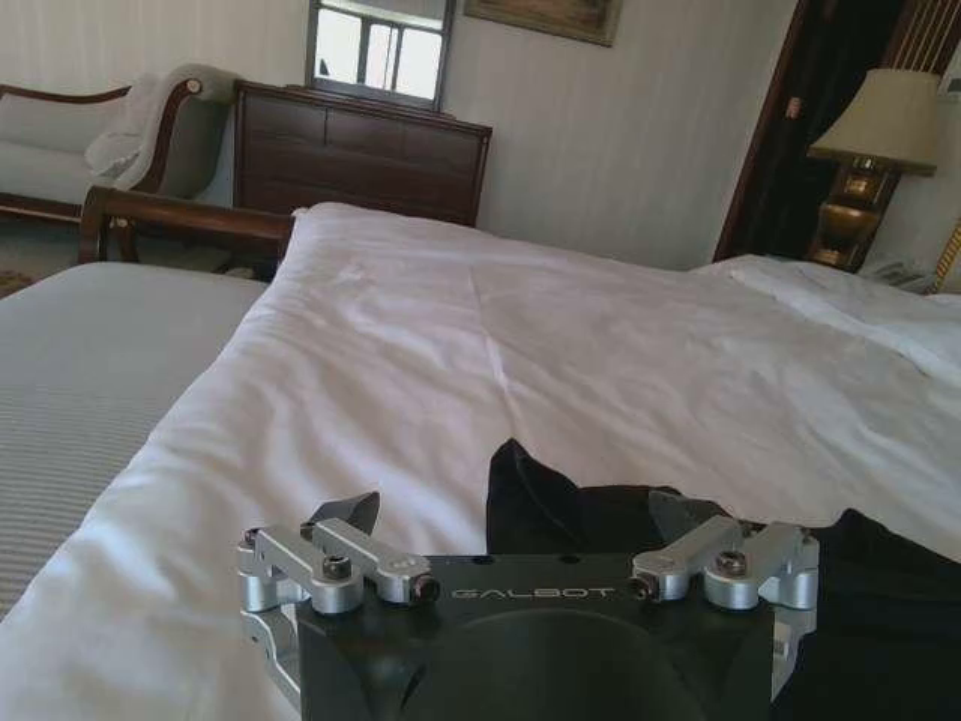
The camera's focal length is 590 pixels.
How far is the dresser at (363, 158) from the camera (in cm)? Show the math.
True size ≈ 112.6 cm
Edges: (237, 144), (483, 172)
Size in the image = √((483 - 237)² + (172 - 144)²) = 248 px
Distance from the camera = focal length · true size / size in the image = 590 · 112.6 / 248 = 267.9 cm
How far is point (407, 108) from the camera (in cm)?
273.6
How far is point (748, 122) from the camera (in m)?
3.397
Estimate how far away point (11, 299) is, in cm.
103.2
